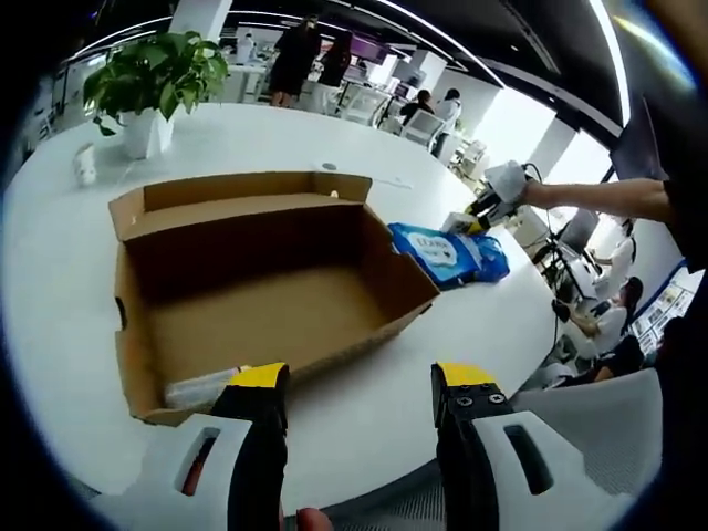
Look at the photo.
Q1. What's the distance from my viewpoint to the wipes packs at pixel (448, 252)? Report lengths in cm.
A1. 41.4 cm

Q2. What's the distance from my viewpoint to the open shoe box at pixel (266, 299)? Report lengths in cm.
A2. 25.1 cm

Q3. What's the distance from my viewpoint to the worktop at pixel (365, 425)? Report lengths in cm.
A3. 19.9 cm

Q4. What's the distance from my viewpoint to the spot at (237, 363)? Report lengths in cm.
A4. 18.9 cm

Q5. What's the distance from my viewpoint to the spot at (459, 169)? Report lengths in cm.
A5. 423.0 cm

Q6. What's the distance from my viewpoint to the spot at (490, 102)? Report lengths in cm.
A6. 396.0 cm

